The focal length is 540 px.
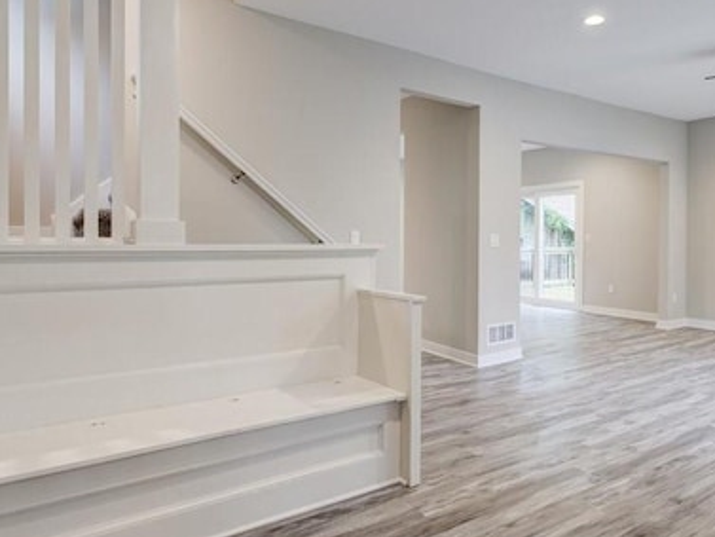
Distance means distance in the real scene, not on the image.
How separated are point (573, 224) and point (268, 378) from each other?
7766 millimetres

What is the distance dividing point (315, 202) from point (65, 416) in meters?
2.34

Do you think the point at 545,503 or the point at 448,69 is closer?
the point at 545,503

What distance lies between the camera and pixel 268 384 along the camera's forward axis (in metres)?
2.57

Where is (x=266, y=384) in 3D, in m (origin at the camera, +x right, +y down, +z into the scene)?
(-0.41, 0.53, 2.56)

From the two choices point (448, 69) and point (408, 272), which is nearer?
point (448, 69)

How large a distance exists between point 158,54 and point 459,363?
12.3 feet

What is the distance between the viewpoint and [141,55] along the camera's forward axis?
8.37ft

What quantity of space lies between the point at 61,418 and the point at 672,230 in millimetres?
7236

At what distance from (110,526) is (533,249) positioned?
8.89 meters

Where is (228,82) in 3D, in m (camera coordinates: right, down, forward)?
(-0.88, -1.29, 3.70)

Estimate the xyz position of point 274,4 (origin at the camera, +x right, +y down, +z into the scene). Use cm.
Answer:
(-57, -184, 369)

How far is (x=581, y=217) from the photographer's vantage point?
863cm

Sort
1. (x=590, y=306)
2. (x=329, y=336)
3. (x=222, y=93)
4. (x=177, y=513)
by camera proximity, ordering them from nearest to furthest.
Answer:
1. (x=177, y=513)
2. (x=329, y=336)
3. (x=222, y=93)
4. (x=590, y=306)

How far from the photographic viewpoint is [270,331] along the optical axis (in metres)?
2.58

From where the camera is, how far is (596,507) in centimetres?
236

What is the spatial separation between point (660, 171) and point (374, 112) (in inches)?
189

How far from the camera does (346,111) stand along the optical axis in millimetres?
4176

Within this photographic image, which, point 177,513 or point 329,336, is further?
point 329,336

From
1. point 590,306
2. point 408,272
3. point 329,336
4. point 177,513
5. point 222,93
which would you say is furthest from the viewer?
point 590,306

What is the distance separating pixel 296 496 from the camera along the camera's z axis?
91.5 inches

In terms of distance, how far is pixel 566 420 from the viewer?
137 inches

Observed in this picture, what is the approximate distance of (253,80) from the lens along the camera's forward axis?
12.4ft
